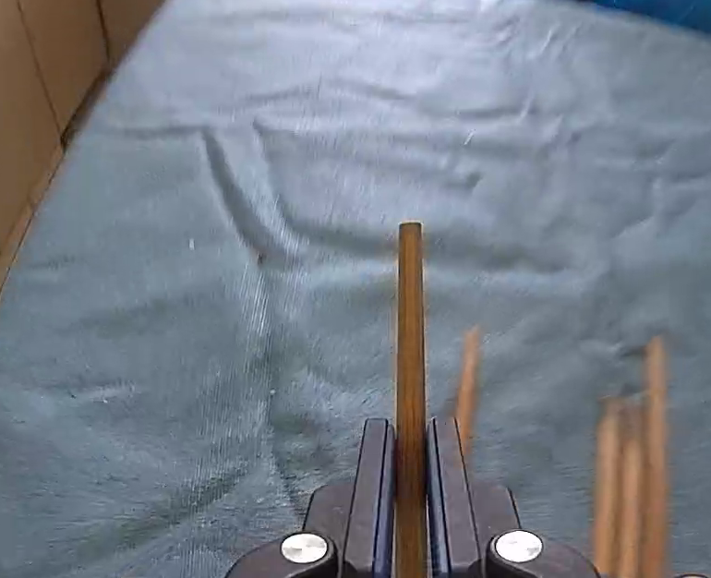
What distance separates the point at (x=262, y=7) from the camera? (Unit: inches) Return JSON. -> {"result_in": 16}
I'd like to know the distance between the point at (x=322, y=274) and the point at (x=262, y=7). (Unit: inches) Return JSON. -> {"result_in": 11}
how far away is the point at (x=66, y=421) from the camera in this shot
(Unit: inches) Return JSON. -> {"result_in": 8}
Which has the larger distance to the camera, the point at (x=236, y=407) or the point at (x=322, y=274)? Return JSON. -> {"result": "point at (x=322, y=274)"}
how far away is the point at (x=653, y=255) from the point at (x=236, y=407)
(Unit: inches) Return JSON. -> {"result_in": 9}
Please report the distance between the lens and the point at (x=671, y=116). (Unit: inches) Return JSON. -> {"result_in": 14}
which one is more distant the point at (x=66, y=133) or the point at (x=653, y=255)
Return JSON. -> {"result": "point at (x=66, y=133)"}
